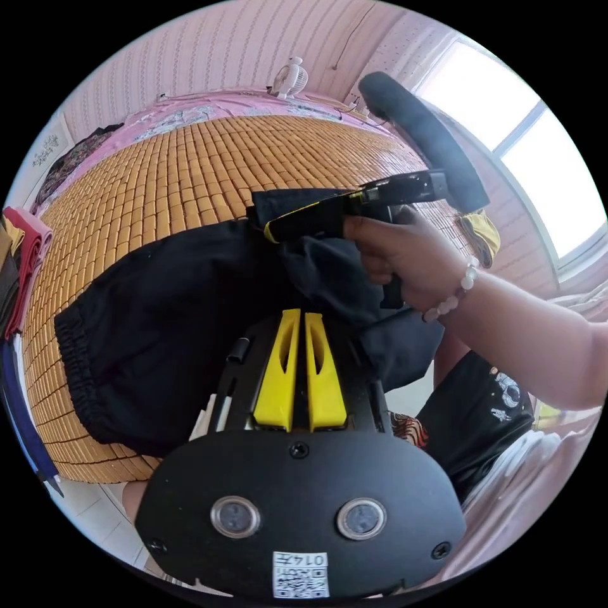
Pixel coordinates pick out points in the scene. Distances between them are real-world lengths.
Distance, the point at [202, 196] to the point at [348, 380]?

approximately 36.6 cm

Camera-to-point at [216, 277] range?

approximately 19.3 cm

Tell me if the point at [348, 380] is farther away than the point at [228, 331].

no

With the point at [268, 367] as zero, what's the depth of the point at [202, 196]?

approximately 17.5 cm

Tell me how far into the scene the point at [256, 400] sits, measured from the camera.

approximately 6.4 cm

